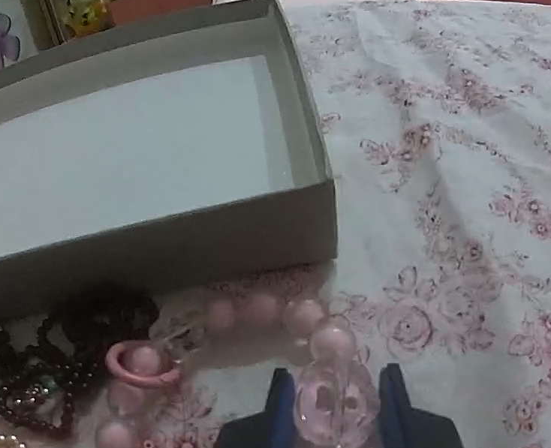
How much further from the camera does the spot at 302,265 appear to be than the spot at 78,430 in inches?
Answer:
1.3 in
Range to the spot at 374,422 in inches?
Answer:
4.4 in
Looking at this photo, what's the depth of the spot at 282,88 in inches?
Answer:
9.5 in
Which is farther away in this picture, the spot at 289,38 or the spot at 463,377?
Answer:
The spot at 289,38
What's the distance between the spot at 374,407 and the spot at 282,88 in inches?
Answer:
7.0 in
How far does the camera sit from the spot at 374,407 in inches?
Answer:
4.5 in
